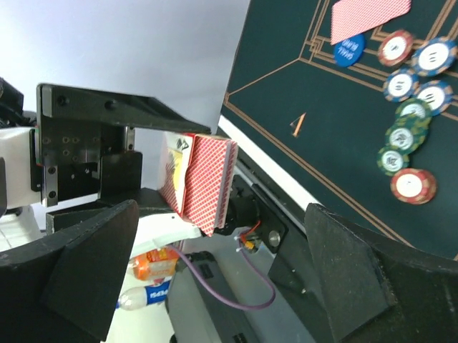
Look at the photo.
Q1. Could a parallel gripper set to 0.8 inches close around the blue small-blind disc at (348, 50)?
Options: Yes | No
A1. No

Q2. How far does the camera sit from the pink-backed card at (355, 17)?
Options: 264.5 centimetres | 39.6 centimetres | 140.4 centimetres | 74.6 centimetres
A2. 39.6 centimetres

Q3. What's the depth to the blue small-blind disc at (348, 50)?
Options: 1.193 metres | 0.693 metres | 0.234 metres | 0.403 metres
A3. 0.403 metres

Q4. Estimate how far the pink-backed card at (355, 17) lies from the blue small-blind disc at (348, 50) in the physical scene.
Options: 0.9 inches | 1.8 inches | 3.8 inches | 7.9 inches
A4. 1.8 inches

